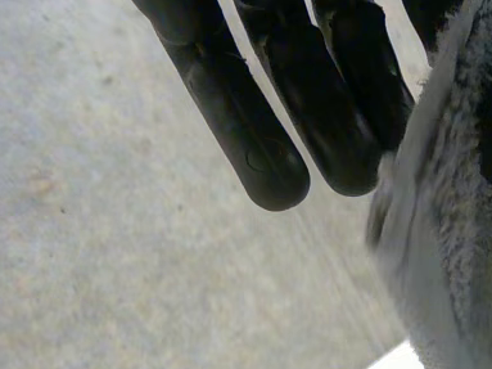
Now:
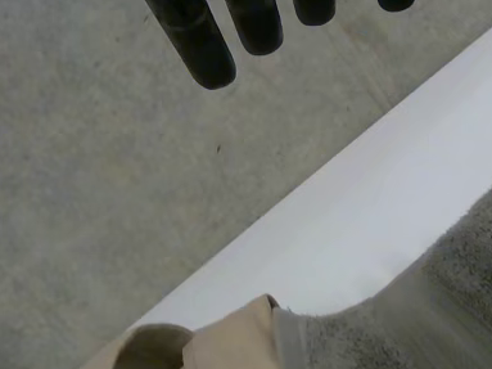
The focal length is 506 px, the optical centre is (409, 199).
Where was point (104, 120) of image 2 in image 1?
[112, 354]
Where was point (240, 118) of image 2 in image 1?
[242, 358]
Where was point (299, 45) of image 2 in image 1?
[309, 293]
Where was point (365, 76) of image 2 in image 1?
[365, 322]
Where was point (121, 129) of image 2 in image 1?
[126, 363]
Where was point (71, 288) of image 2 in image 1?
out of view
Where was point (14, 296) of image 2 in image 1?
out of view
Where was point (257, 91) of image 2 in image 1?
[263, 333]
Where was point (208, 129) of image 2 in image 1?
[209, 366]
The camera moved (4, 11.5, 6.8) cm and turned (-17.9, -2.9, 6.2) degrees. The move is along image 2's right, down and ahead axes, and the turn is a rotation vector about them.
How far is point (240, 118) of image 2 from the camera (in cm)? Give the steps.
Same point in image 1: (242, 358)
Lens distortion: small
Corrected for the turn = (242, 358) rotated by (17.9, 2.9, -6.2) degrees = (286, 209)
Shift in y = 209 - 118 = 91 px
Pixels from centre = 209 - 199 = 10 px
Depth = (focal length · move down - pixels from centre · move ahead) / shift = (506 · 11.5 - 10 · 6.8) / 91 = (5819 - 68) / 91 = 5751 / 91 = 63.2 cm
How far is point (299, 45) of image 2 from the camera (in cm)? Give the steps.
Same point in image 1: (309, 293)
Lens distortion: small
Corrected for the turn = (309, 293) rotated by (17.9, 2.9, -6.2) degrees = (338, 142)
Shift in y = 142 - 45 = 97 px
Pixels from centre = 142 - 199 = -57 px
Depth = (focal length · move down - pixels from centre · move ahead) / shift = (506 · 11.5 - (-57) · 6.8) / 97 = (5819 - (-387.6)) / 97 = 6206.6 / 97 = 64.0 cm
